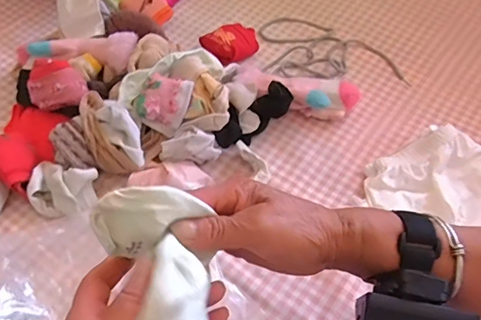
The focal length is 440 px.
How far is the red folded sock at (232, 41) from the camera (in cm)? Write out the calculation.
Edges: (207, 51), (253, 28)
Physical size ≈ 8.9 cm
Size in pixels = √((253 − 207)² + (51 − 28)²) = 51 px
Distance = focal length × physical size ÷ size in pixels = 440 × 8.9 ÷ 51 = 76.8 cm
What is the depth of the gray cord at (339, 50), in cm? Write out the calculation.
Edges: (263, 69), (408, 80)
Physical size ≈ 26.3 cm
Size in pixels = √((408 − 263)² + (80 − 69)²) = 145 px
Distance = focal length × physical size ÷ size in pixels = 440 × 26.3 ÷ 145 = 79.8 cm
